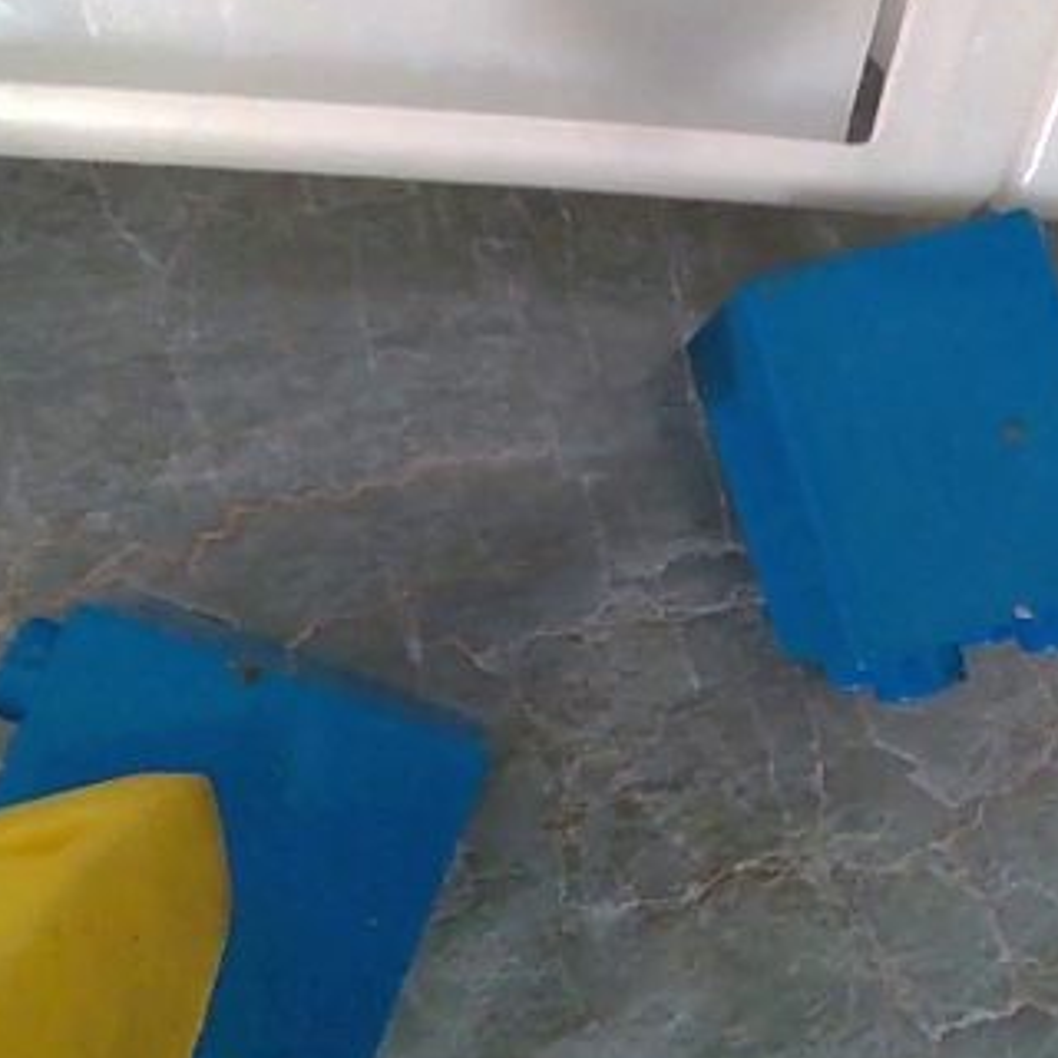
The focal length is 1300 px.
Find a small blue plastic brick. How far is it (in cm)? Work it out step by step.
Position in the image: (917, 447)
Opposite edges: (848, 251), (978, 644)
Size in pixels = √((978 − 848)² + (644 − 251)²) = 414 px
Actual size ≈ 3.9 cm
Distance from the camera = focal length × actual size ÷ size in pixels = 1300 × 3.9 ÷ 414 = 12.2 cm
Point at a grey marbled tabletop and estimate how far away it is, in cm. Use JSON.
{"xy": [606, 656], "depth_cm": 14.8}
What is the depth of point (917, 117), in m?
0.124
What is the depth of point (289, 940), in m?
0.112
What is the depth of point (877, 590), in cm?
12.2
